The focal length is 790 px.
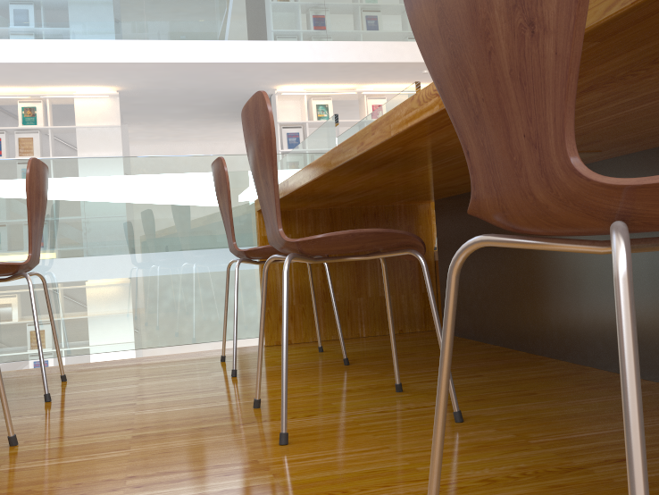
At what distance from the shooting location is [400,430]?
1.57m

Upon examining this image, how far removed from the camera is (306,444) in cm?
151

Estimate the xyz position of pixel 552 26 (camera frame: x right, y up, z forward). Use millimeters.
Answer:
(156, 155, 549)

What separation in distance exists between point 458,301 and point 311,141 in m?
3.06

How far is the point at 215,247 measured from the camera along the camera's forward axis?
328 centimetres

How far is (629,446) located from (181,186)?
290 centimetres

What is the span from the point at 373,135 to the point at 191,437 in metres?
0.72

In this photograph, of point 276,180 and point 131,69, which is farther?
point 131,69

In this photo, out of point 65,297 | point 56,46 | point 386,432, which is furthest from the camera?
point 56,46

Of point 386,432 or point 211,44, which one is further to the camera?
point 211,44

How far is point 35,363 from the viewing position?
8.60 m

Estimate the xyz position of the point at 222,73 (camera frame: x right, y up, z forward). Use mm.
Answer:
(-1118, 1824, 8372)

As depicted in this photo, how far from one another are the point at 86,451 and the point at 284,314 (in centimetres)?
48

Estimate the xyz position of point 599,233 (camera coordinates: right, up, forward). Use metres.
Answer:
(0.23, 0.01, 0.66)

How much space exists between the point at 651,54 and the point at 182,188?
101 inches

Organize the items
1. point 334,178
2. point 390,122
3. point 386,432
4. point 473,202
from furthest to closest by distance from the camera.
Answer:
point 334,178
point 386,432
point 390,122
point 473,202

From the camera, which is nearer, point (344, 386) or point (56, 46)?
point (344, 386)

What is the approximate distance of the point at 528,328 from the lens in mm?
2517

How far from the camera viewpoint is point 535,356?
7.97 feet

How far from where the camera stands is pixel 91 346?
3.12 meters

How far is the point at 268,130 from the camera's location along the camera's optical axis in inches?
61.4

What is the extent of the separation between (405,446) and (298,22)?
7278 mm

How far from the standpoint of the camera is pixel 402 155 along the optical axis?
1683 mm
